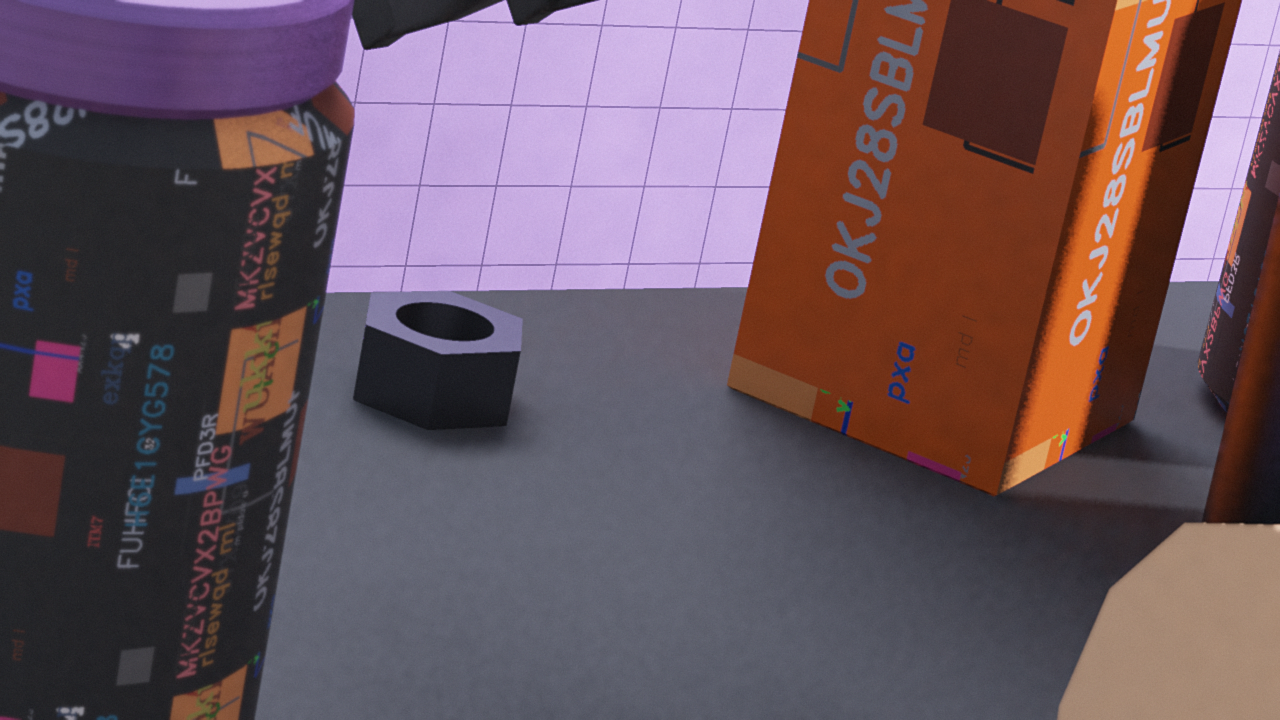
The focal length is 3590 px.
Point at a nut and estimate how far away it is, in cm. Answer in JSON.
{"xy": [438, 360], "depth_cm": 72.3}
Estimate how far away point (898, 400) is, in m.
0.759
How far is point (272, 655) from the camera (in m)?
0.622
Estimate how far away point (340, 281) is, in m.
1.180
